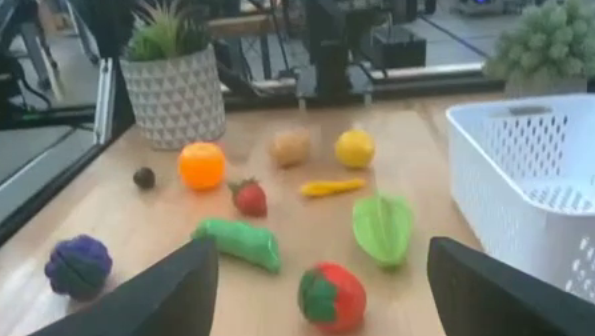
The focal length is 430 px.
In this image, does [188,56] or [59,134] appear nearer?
[188,56]

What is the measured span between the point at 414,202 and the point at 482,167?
0.120 meters

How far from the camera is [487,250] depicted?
1.139ft

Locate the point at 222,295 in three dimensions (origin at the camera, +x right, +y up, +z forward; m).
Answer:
(-0.058, -0.100, 0.333)

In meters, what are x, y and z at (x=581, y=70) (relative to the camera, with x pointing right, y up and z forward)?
(0.329, 0.113, 0.514)

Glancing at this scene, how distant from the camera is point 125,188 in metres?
0.520

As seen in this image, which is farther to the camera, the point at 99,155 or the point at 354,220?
the point at 99,155

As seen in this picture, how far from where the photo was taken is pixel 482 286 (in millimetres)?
86

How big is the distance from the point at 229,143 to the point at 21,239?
28.5cm

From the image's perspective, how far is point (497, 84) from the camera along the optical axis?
714 millimetres

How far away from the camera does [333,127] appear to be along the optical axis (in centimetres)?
63.6

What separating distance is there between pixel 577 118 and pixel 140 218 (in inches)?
17.37

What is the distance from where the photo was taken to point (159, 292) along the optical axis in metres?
0.070

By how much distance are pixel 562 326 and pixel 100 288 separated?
34.6 centimetres

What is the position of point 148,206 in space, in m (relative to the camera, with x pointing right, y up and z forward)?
(-0.165, -0.042, 0.473)

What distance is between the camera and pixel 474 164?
1.104ft

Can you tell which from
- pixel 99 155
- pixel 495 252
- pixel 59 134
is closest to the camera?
pixel 495 252

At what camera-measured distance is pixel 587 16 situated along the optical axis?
0.534 m

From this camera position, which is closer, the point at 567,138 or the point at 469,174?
the point at 469,174

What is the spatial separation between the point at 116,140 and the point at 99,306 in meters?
0.667

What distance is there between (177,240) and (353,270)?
0.170 m

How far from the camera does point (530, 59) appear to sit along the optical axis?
0.531 m

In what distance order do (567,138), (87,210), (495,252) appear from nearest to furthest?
(495,252)
(567,138)
(87,210)
